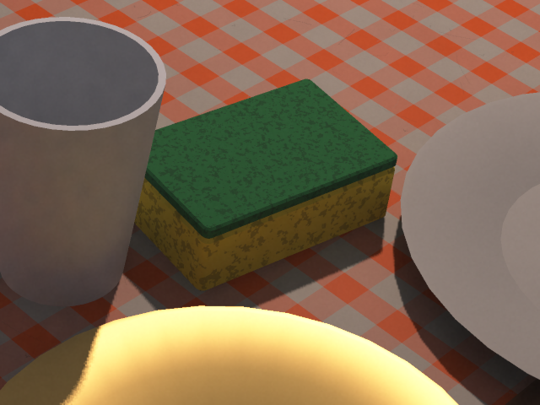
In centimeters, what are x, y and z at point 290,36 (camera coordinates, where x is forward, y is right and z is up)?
(82.8, 1.1, 8.6)

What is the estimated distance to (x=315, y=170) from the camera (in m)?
0.68

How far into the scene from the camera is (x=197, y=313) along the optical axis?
63.6 centimetres

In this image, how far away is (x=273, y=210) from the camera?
66.5 centimetres

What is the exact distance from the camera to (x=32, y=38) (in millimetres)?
636

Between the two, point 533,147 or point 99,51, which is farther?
point 533,147

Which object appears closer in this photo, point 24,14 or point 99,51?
point 99,51

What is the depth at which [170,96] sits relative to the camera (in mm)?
775

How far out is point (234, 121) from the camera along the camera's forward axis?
2.314 ft

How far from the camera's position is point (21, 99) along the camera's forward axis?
64.8 centimetres

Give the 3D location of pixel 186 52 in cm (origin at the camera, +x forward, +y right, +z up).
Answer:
(80.6, -4.3, 7.6)

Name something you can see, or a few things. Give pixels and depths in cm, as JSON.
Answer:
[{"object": "sponge", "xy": [261, 182], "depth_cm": 67.4}]

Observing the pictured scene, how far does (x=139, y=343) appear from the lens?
2.044 ft

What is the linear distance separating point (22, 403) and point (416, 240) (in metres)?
0.19

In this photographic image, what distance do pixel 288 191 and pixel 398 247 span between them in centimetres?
6.6

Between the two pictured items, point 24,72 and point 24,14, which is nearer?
point 24,72

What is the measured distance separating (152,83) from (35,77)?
0.174ft

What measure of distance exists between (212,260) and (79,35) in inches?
4.21
